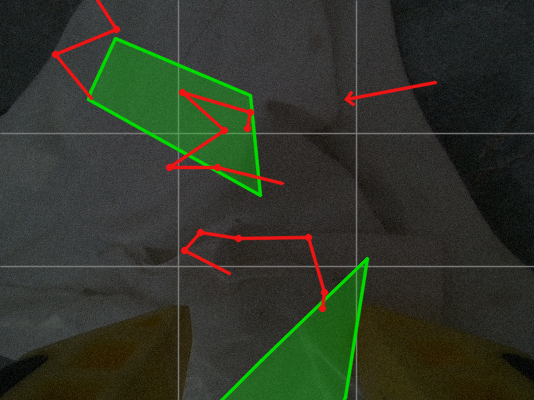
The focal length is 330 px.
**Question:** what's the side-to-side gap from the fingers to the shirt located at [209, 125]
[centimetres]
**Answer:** 2.8 cm left

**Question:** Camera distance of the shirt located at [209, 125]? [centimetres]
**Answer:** Roughly 15.0 cm

